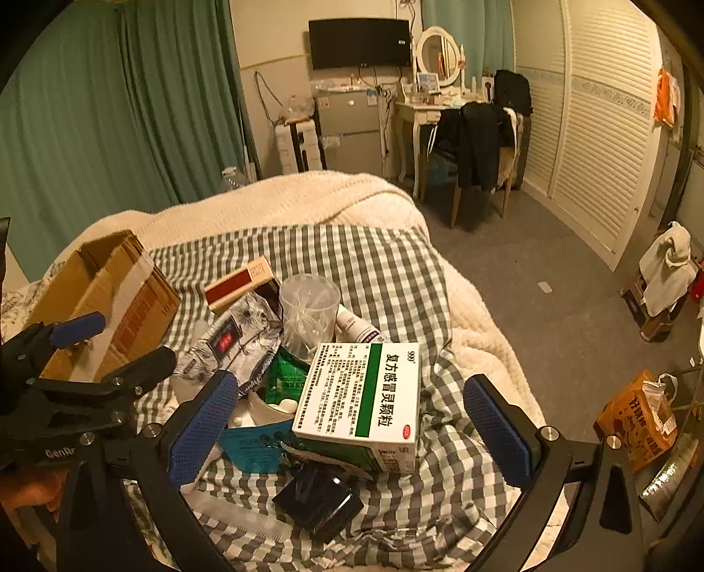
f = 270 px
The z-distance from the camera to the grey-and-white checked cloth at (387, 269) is 0.35 m.
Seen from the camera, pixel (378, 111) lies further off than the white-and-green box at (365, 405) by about 1.33 m.
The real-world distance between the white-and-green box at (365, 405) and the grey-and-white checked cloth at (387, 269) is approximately 0.22 m.
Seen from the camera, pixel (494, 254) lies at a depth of 1.36 m.
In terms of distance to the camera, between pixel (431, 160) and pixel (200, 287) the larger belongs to pixel (431, 160).
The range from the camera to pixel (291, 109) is 1.47 m.
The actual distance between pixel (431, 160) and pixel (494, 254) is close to 1.02 m.
